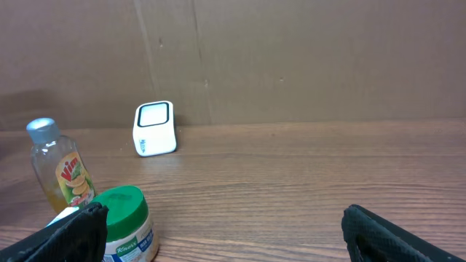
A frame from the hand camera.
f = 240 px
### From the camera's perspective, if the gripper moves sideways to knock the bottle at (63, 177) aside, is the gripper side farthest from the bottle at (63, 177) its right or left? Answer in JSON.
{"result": "right"}

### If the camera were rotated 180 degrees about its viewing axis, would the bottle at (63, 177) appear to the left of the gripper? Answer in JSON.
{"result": "no"}

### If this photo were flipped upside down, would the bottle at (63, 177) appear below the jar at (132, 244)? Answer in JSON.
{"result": "yes"}

